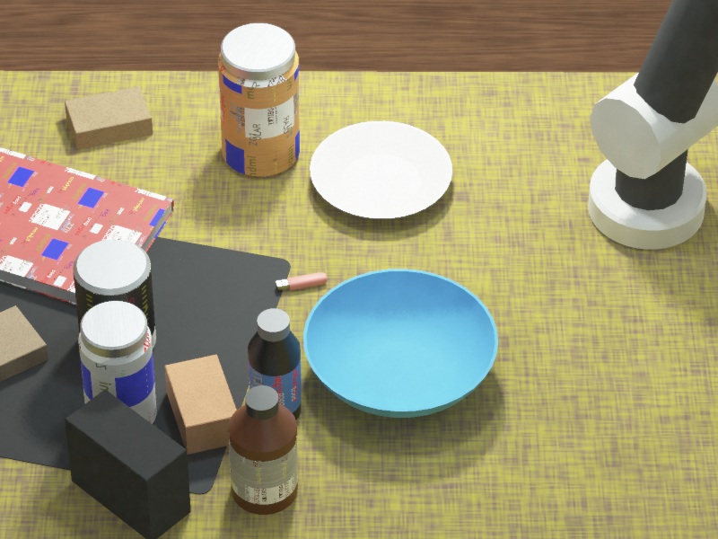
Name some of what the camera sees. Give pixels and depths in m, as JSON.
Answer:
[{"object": "bottle", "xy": [263, 454], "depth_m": 2.316}]

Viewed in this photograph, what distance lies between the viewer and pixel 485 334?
2.490 metres

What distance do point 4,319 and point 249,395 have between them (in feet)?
1.079

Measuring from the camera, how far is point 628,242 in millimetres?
2618

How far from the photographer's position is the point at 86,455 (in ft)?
7.705

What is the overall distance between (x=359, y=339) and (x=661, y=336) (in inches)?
11.76

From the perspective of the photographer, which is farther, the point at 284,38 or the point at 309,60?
the point at 309,60

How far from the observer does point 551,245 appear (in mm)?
2627

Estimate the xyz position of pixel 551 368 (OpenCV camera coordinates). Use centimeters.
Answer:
(18.7, 9.7, 250.8)

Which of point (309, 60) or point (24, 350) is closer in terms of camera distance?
point (24, 350)

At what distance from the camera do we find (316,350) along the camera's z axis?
2482 millimetres

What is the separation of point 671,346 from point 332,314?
33.5cm

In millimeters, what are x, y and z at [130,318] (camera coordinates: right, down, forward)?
(-210, 45, 2372)

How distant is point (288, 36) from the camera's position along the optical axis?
103.35 inches

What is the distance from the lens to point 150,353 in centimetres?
238.4

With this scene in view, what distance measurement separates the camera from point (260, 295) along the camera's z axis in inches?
101.32

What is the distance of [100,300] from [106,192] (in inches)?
9.59

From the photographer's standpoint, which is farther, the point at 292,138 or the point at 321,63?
the point at 321,63
